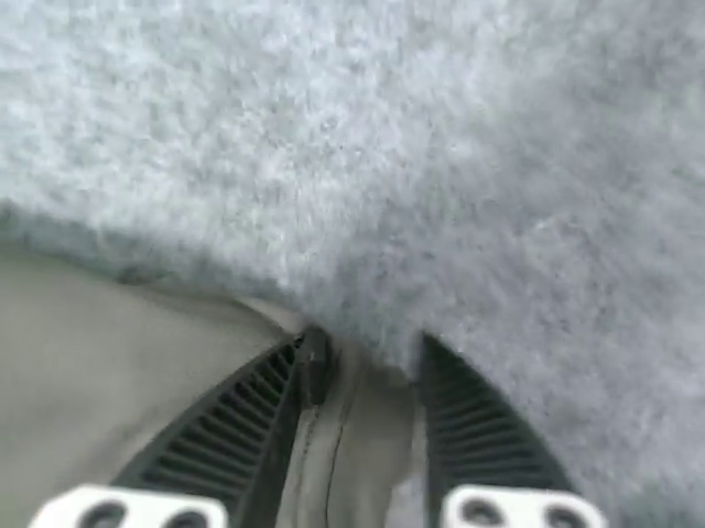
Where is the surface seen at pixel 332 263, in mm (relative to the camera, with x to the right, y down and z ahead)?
(-8, 0, 128)

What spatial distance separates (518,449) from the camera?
0.089 m

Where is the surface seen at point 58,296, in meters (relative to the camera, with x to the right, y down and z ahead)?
(-0.075, 0.008, 0.123)

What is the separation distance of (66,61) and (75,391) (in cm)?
8.2

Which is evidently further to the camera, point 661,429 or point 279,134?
point 661,429

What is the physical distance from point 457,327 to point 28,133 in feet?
0.380

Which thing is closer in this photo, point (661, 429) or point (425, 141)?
point (425, 141)

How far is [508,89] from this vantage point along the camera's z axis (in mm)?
119

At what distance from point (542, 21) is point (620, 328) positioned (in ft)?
0.270

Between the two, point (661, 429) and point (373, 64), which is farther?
point (661, 429)

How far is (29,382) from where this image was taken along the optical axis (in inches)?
5.06

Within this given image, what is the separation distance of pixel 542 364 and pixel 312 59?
10.0cm

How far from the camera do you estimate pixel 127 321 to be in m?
0.126

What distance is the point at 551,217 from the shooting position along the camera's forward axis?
0.128m

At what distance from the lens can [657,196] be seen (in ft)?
0.417

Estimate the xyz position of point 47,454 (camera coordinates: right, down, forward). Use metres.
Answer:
(-0.085, 0.051, 0.134)

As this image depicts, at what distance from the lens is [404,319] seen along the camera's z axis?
13.4 cm

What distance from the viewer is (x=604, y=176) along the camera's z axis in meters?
0.125

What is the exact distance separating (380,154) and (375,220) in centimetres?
1.6

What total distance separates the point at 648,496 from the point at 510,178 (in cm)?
11.0

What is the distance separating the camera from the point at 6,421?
0.131 m
